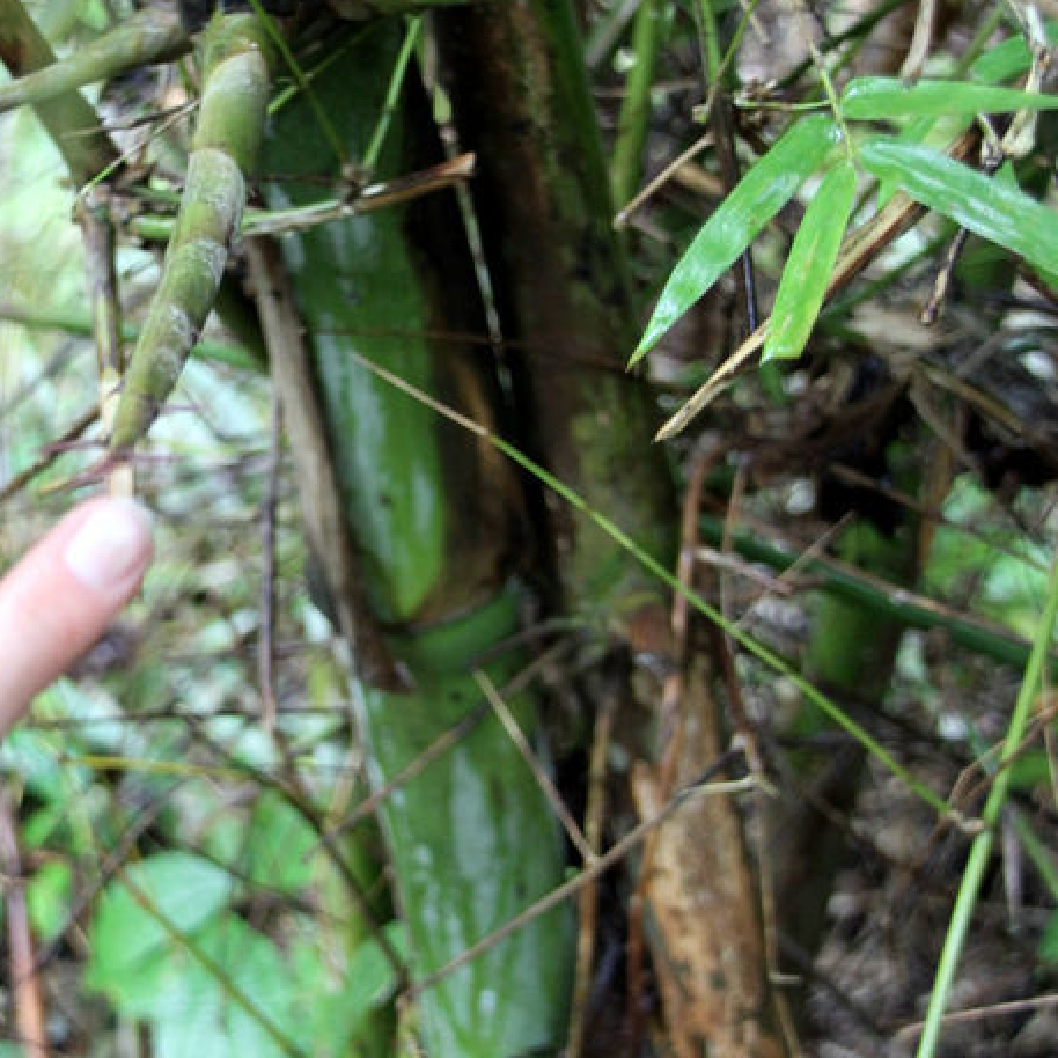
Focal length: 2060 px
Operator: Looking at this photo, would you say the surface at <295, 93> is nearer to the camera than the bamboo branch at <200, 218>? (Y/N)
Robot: N
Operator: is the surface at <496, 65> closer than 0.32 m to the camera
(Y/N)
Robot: N
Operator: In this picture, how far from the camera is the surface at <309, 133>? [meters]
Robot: About 0.464 m.
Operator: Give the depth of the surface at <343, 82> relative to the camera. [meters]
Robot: Roughly 0.462 m from the viewpoint.
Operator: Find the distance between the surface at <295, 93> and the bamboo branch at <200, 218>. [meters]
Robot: Close to 0.129 m.
